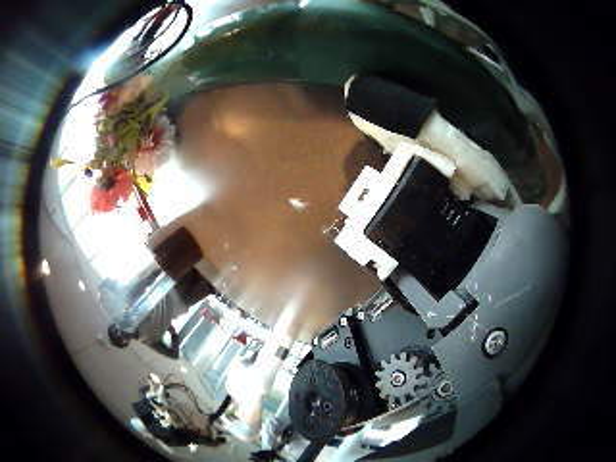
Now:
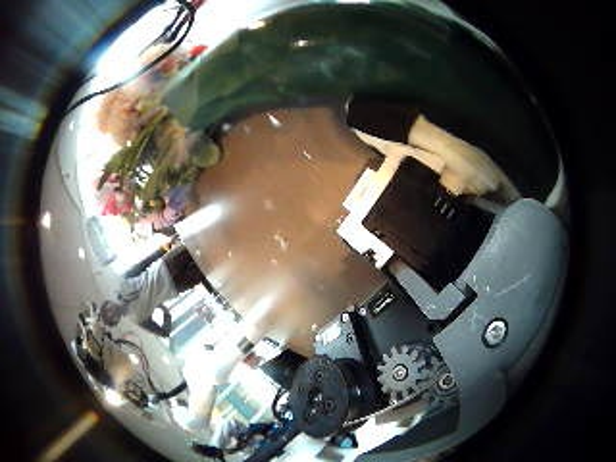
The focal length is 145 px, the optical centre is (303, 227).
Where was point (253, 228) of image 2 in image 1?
[327, 300]
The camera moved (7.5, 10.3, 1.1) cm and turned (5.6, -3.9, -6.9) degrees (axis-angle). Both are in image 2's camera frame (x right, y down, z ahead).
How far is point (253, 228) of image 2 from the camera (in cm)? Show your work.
Same point in image 1: (327, 300)
Lens distortion: small
Corrected for the turn = (327, 300) rotated by (-5.6, 3.9, 6.9) degrees = (328, 323)
Disparity in y = 323 - 228 = 95 px
Pixels from centre = 323 - 227 = 96 px
Depth = (focal length × move down - pixels from centre × move ahead) / disparity = (145 × 10.3 - 96 × 1.1) / 95 = (1493.5 - 105.6) / 95 = 1387.9 / 95 = 14.6 cm
